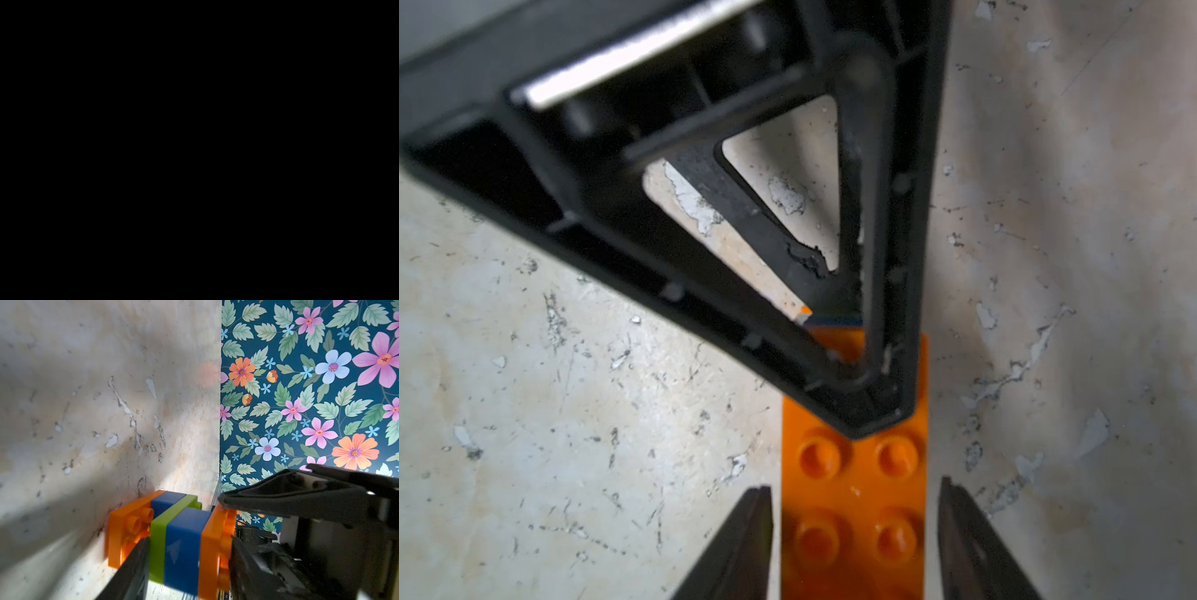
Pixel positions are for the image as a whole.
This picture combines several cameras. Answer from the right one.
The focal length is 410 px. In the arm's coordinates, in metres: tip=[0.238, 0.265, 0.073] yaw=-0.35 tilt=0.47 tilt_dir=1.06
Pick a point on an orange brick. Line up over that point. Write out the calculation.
Orange brick: pixel (854, 528)
Spot straight below the gripper: (844, 511)
Gap right in the image ≈ 0.002 m
Gap up in the image ≈ -0.003 m
Image right, in the arm's axes = (cos(yaw), sin(yaw)) = (cos(-0.35), sin(-0.35)) = (0.939, -0.343)
Image up, in the arm's axes = (-sin(yaw), cos(yaw)) = (0.343, 0.939)
Move = gap right × image right + gap up × image up = 0.002 × (0.939, -0.343) + (-0.003) × (0.343, 0.939) = (0.001, -0.004) m
Goal = tip + move = (0.238, 0.265) + (0.001, -0.004) = (0.239, 0.261) m
Distance to move = √(0.001² + (-0.004)²) = 0.004 m
Already lined up (within 0.02 m)? 0.004 < 0.02, so yes
